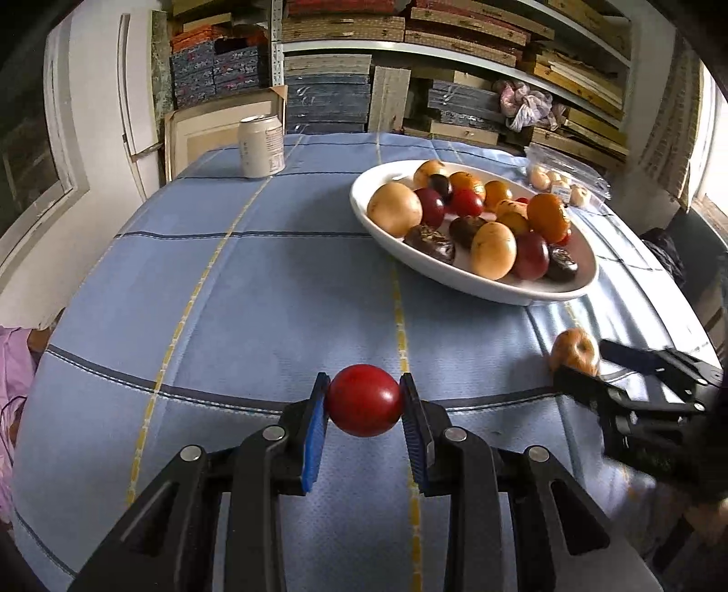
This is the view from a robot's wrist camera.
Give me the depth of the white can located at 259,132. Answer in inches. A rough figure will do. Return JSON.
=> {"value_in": 11}
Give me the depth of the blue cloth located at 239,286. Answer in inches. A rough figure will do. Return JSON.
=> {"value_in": 8}
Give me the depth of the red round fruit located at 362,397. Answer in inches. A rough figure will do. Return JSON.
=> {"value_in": 4}
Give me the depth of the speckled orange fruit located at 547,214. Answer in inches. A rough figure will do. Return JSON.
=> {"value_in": 8}
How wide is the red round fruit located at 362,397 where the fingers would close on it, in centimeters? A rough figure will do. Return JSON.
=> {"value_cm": 3}
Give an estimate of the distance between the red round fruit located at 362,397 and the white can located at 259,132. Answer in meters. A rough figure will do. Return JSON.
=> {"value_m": 0.35}
